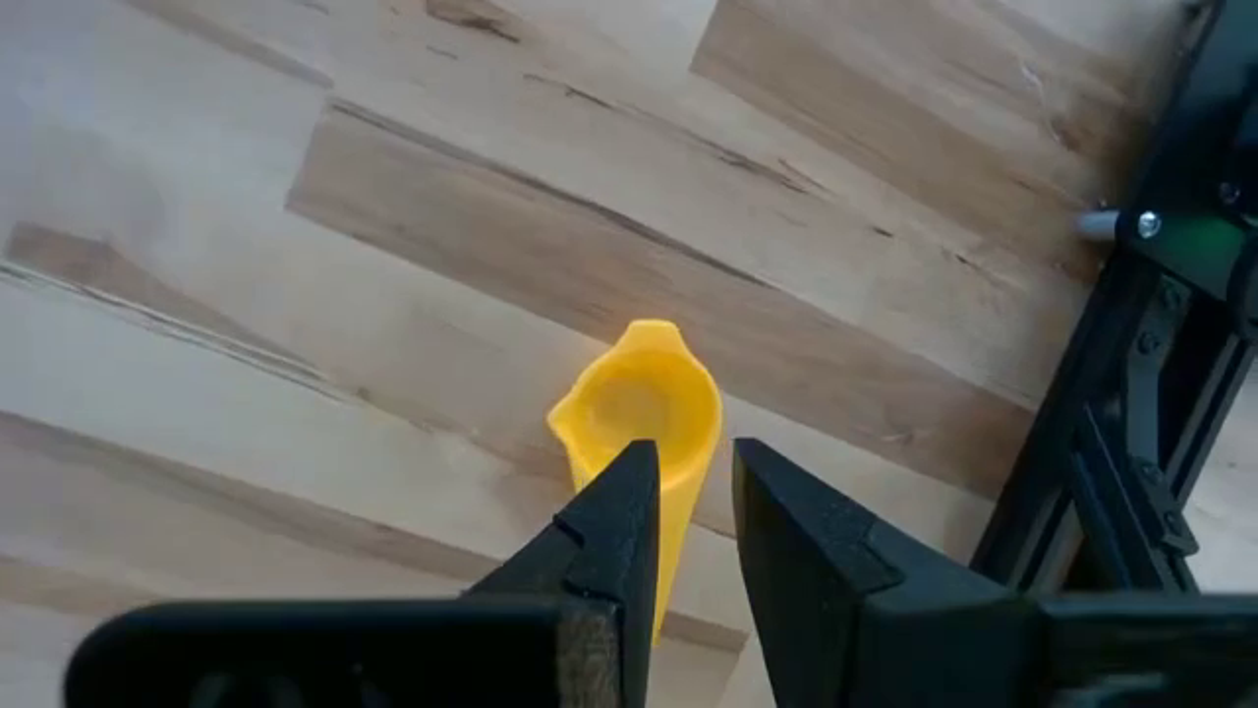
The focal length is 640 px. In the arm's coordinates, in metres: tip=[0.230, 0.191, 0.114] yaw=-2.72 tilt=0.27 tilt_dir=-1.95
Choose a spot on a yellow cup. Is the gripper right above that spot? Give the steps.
Yellow cup: pixel (643, 396)
Where the gripper would land: (609, 357)
Error right in the image ≈ 0.012 m
Error up in the image ≈ -0.014 m
Image right, in the arm's axes = (cos(yaw), sin(yaw)) = (cos(-2.72), sin(-2.72)) = (-0.912, -0.409)
Image up, in the arm's axes = (-sin(yaw), cos(yaw)) = (0.409, -0.912)
Move = error right * image right + error up * image up = 0.012 * (-0.912, -0.409) + (-0.014) * (0.409, -0.912) = (-0.017, 0.008) m
New position = tip + move = (0.230, 0.191) + (-0.017, 0.008) = (0.213, 0.199) m
Length of the move = sqrt((-0.017)^2 + 0.008^2) = 0.019 m
Lined up (within 0.02 m)? 0.019 < 0.02, so yes
